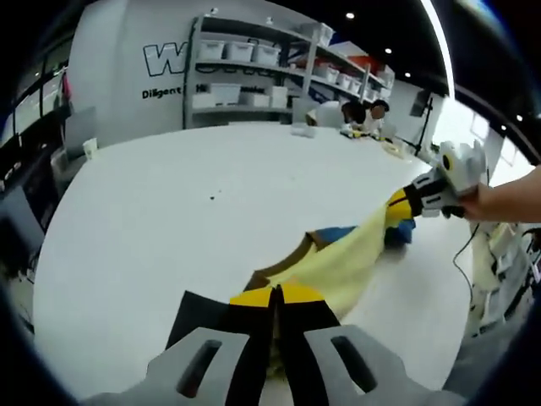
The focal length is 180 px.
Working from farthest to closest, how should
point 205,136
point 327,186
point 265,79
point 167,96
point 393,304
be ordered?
point 265,79
point 167,96
point 205,136
point 327,186
point 393,304

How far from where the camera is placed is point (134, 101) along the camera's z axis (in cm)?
145.5

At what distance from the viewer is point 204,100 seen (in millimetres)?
1592

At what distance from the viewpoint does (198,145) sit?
1.926ft

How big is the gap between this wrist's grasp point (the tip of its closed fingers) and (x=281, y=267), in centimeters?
13.1

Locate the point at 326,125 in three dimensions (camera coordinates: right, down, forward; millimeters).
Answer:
(445, -648, 1372)

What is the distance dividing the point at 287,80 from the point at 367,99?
1.84m

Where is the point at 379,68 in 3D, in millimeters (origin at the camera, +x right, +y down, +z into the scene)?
(2885, -3634, 3213)

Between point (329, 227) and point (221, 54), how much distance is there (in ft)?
7.27

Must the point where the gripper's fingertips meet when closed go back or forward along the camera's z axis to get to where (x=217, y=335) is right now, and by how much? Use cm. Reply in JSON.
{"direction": "back", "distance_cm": 7.1}

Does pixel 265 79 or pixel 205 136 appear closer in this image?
pixel 205 136

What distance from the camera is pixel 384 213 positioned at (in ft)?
0.79

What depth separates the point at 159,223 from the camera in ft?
0.90

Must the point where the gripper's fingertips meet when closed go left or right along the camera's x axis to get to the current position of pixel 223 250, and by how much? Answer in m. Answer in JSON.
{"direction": "left", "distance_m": 0.074}

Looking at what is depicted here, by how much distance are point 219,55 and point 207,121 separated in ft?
3.09

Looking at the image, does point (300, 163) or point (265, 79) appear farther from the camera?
point (265, 79)

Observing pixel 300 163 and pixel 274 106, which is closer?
pixel 300 163

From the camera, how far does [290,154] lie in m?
0.62

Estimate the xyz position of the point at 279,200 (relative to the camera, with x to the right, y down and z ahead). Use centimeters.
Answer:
(1.2, -0.6, 38.8)

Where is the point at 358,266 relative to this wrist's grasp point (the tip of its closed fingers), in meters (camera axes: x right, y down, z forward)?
(0.115, 0.035, 0.084)

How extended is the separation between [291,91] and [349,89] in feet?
3.77

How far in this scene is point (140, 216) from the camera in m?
0.28

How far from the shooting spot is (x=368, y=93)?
2960 millimetres

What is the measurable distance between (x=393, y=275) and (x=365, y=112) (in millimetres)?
1697

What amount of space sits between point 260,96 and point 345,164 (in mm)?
1844

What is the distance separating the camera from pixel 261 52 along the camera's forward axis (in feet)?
4.98

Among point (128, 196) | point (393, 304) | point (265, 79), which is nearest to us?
point (393, 304)
